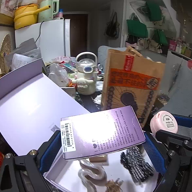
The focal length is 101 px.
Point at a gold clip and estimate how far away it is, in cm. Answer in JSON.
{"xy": [113, 188], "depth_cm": 14.9}
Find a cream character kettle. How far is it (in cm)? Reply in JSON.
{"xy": [85, 77], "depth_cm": 40.1}
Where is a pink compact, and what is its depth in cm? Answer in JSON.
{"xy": [164, 124], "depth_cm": 12.3}
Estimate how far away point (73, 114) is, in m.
0.26
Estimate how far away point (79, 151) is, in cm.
8.9
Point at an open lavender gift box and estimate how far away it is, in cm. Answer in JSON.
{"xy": [63, 177], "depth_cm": 18.4}
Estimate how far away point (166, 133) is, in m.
0.11
